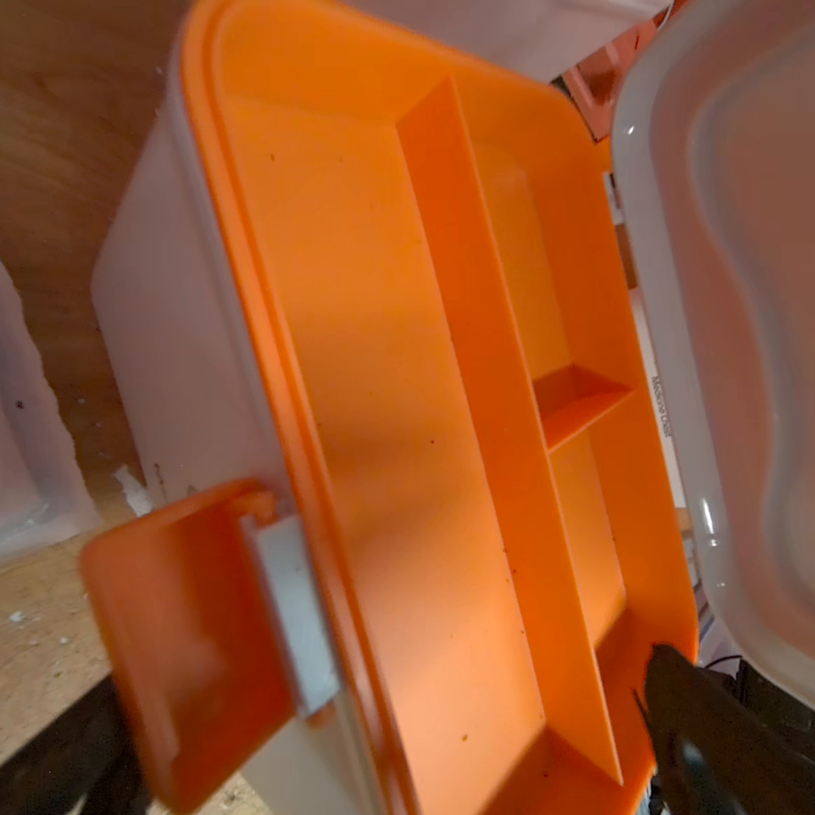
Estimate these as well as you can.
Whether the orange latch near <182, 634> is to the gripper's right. no
